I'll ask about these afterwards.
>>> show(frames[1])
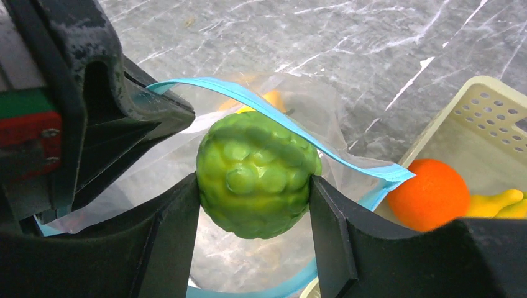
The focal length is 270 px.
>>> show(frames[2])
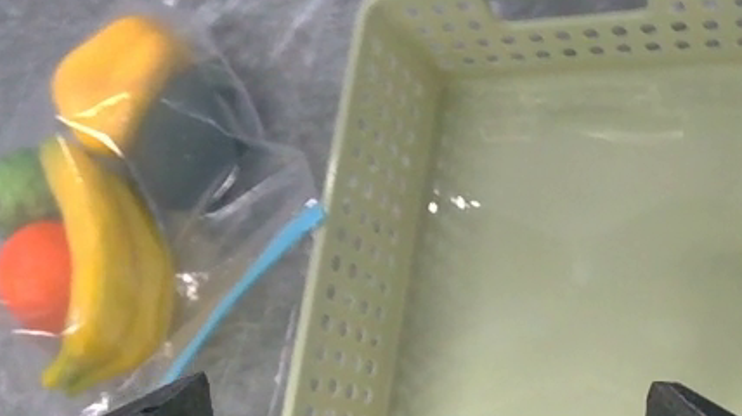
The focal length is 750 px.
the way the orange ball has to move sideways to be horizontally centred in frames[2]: right.
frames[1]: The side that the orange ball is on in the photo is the right.
